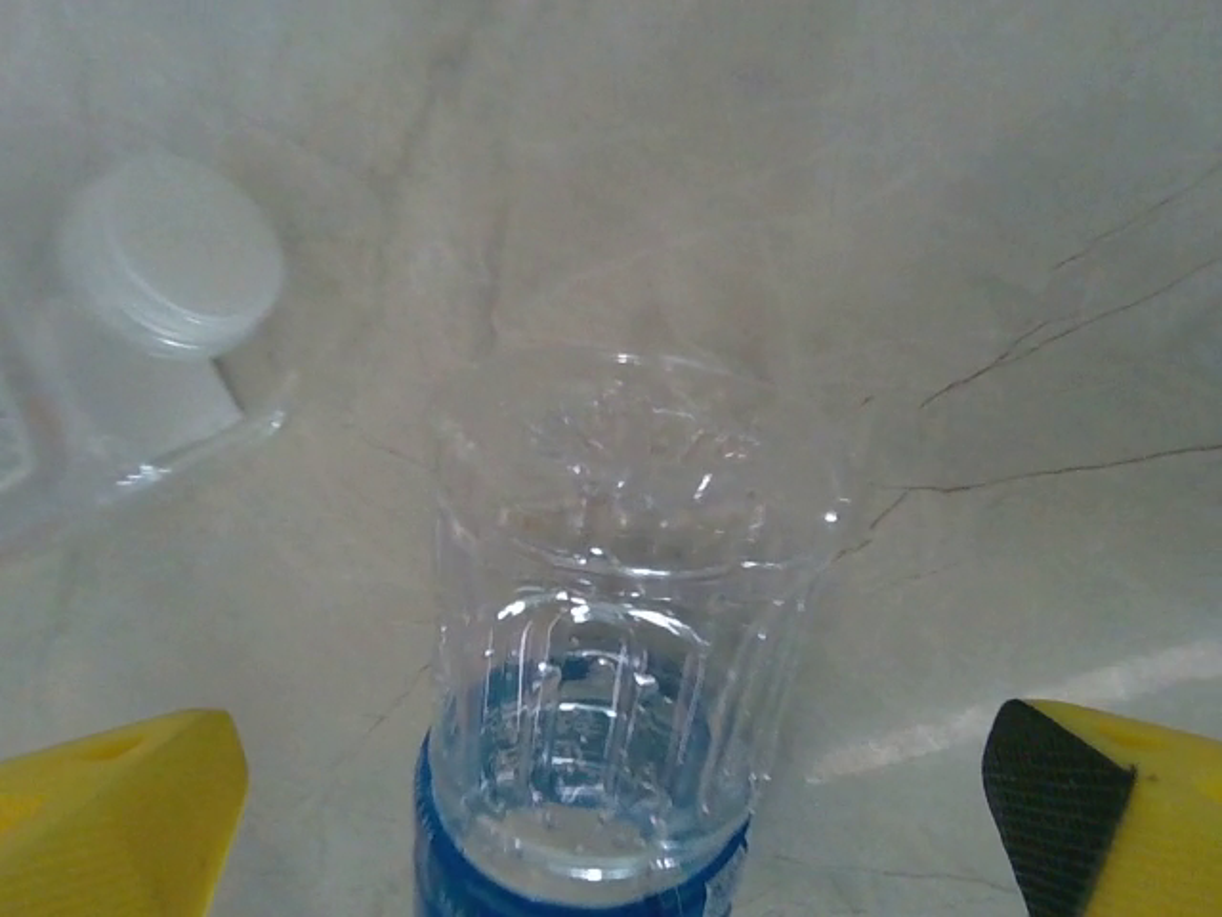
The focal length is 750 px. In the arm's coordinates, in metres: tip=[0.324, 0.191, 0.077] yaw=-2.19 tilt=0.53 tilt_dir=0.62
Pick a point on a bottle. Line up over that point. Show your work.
Bottle: pixel (638, 507)
Spot straight below the gripper: (770, 555)
Error right in the picture ≈ -0.028 m
Error up in the picture ≈ 0.005 m
Picture right, in the arm's axes = (cos(yaw), sin(yaw)) = (cos(-2.19), sin(-2.19)) = (-0.580, -0.814)
Picture up, in the arm's axes = (-sin(yaw), cos(yaw)) = (0.814, -0.580)
Move = error right · picture right + error up · picture up = -0.028 · (-0.580, -0.814) + 0.005 · (0.814, -0.580) = (0.020, 0.020) m
New position = tip + move = (0.324, 0.191) + (0.020, 0.020) = (0.344, 0.211) m
Length of the move = √(0.020² + 0.020²) = 0.028 m
Already lined up (within 0.02 m)? 0.028 ≥ 0.02, so no
